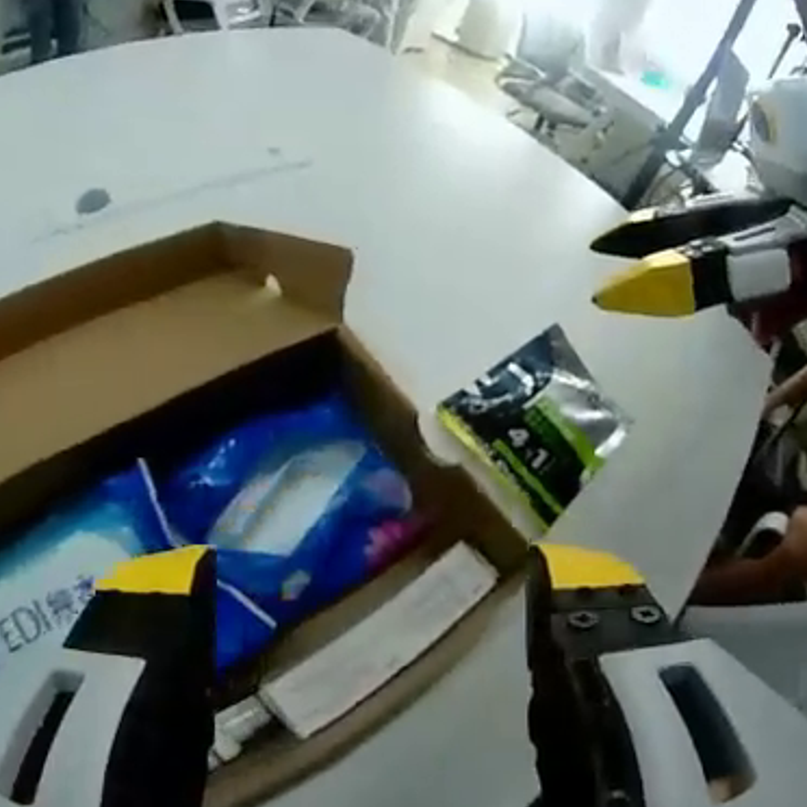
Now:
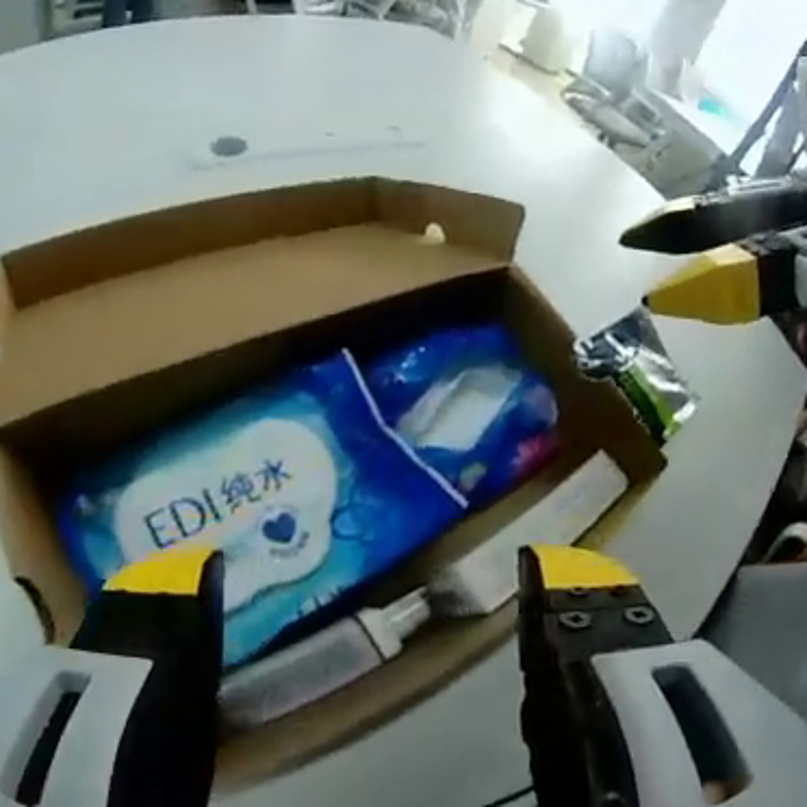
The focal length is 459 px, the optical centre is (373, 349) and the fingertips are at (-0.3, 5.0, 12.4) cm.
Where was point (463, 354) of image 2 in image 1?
[284, 442]
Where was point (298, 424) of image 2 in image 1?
[106, 537]
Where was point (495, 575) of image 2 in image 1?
[316, 696]
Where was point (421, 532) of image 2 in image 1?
[229, 653]
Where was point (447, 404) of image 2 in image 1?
[273, 499]
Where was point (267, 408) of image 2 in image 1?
[78, 522]
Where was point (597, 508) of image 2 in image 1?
[455, 611]
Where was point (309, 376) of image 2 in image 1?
[106, 490]
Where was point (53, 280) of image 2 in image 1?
out of view
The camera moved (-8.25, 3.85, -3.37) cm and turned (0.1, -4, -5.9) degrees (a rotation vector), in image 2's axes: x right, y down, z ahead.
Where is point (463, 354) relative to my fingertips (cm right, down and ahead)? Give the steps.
Match in image 1: (284, 442)
Lens distortion: small
Corrected for the turn = (284, 442) rotated by (-0.1, 4, 5.9) degrees = (308, 434)
Shift in x = 308 - 463 = -155 px
Pixels from centre = 308 - 373 = -65 px
Depth = (focal length * move right - pixels from centre * move ahead) / shift = (459 * (-8.25) - (-65) * (-3.37)) / (-155) = (-3786.75 - 219.05) / (-155) = -4005.8 / (-155) = 25.8 cm
Right of the camera = (x - centre x) * depth / focal length = (463 - 373) * 25.8 / 459 = 5.1 cm
Down from the camera = (y - centre y) * depth / focal length = (354 - 349) * 25.8 / 459 = 0.3 cm
Offset = (right, down, depth) - fingertips = (5.1, 0.3, 25.8) - (-0.3, 5.0, 12.4) = (5.4, -4.7, 13.4) cm
Would the fingertips close on that exact spot? no
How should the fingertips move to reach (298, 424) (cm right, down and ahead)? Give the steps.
Match in image 1: (106, 537)
Lens distortion: too large to triangulate
Depth by eye ~ 21.1 cm
Right of the camera = (x - centre x) * depth / focal length = (298 - 373) * 21.1 / 459 = -3.4 cm
Down from the camera = (y - centre y) * depth / focal length = (424 - 349) * 21.1 / 459 = 3.4 cm
Offset = (right, down, depth) - fingertips = (-3.4, 3.4, 21.1) - (-0.3, 5.0, 12.4) = (-3.1, -1.6, 8.7) cm
Would the fingertips close on that exact spot? no
